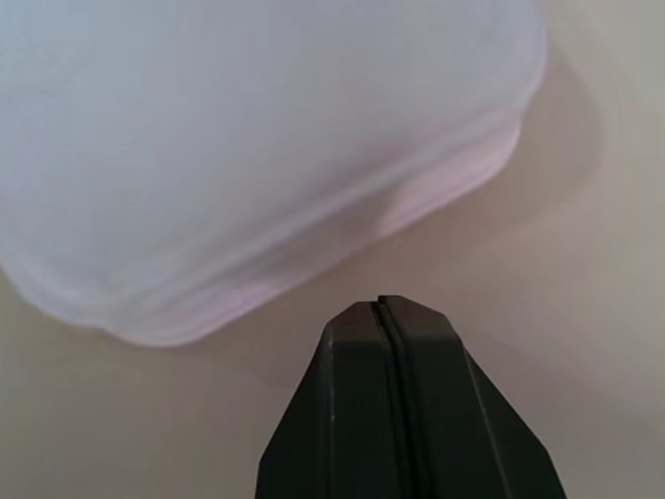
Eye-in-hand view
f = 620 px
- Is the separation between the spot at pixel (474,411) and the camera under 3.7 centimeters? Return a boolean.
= False
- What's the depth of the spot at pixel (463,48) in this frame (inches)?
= 3.5
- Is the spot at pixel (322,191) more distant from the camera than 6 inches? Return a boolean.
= False
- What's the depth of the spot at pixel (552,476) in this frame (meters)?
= 0.063
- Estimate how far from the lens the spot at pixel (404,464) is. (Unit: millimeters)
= 60
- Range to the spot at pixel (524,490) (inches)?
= 2.3
